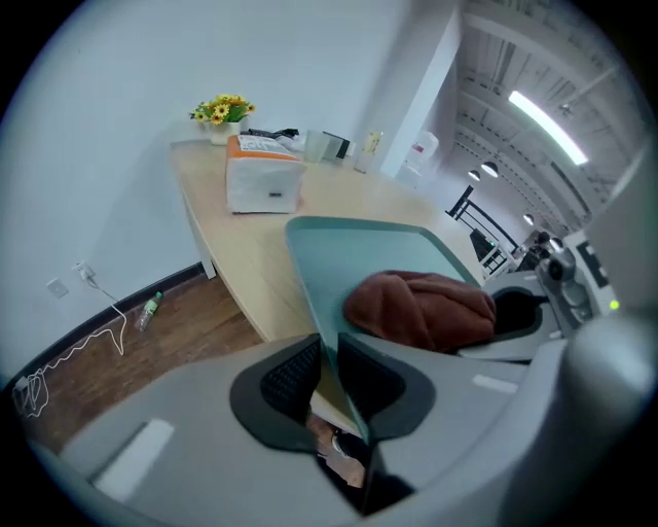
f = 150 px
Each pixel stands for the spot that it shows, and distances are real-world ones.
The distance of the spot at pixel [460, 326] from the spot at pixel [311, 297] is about 13.1 centimetres.
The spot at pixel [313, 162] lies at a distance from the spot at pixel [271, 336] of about 54.2 centimetres.
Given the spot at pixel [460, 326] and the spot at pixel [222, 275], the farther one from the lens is the spot at pixel [222, 275].
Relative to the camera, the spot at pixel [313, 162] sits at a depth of 47.8 centimetres.
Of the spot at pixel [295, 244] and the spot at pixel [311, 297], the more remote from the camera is the spot at pixel [295, 244].
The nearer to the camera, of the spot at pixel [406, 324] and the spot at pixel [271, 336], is the spot at pixel [271, 336].
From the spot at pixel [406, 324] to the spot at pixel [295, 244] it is 13.6 centimetres.
